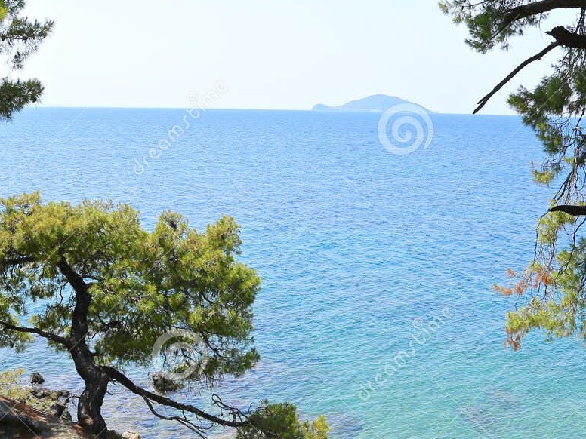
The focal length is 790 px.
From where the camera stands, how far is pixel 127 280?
15085mm

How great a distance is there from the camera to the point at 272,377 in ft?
83.0

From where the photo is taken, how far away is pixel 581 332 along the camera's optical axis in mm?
15918

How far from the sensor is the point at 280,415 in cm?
1449

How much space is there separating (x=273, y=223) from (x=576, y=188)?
42.9 metres

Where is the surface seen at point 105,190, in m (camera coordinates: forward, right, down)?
(66.34, -15.66, -2.37)

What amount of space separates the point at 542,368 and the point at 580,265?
51.5 ft

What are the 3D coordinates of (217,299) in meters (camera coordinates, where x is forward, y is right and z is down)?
(14.89, -1.42, 1.53)

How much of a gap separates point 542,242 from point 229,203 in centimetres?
4947

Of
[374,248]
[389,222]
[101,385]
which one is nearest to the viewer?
[101,385]

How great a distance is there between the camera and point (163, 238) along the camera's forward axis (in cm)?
1494

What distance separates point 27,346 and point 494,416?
1593 cm

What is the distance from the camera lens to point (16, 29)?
12070 millimetres

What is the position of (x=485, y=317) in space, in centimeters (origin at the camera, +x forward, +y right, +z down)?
(3364, 824, 420)

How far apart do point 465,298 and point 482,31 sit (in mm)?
26842

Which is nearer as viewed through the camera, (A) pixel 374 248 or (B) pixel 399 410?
(B) pixel 399 410

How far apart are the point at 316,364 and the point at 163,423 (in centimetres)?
645

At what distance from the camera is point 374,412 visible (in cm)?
2384

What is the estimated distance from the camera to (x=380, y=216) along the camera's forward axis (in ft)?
197

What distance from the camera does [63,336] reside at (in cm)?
1522

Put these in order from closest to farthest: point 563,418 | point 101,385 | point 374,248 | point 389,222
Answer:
point 101,385, point 563,418, point 374,248, point 389,222

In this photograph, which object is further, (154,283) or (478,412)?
(478,412)

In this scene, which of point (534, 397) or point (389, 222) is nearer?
point (534, 397)
